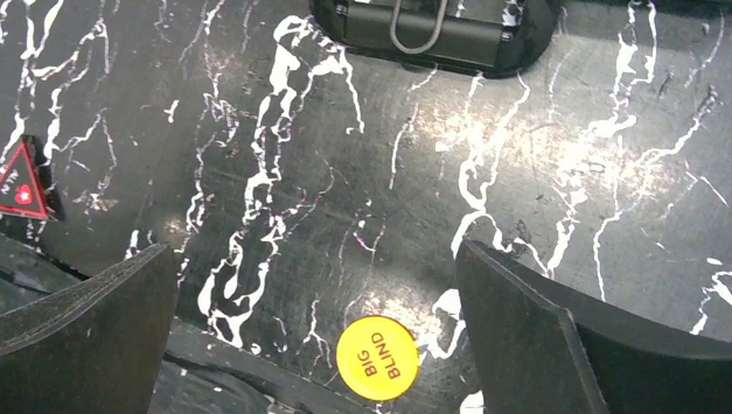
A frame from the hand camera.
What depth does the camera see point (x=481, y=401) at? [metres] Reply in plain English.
From the lens, point (x=481, y=401) is about 0.297 m away.
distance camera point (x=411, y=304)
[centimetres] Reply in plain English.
In camera coordinates, point (x=411, y=304) has a depth of 30.5 cm.
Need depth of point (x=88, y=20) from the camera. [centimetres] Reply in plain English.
The distance from the camera to point (x=88, y=20) is 35.2 cm.
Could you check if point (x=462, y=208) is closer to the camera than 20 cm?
No.
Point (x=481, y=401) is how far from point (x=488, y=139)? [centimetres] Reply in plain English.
Measured point to point, point (x=488, y=139) and point (x=481, y=401) are 15.0 cm apart.
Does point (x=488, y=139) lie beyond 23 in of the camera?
No.
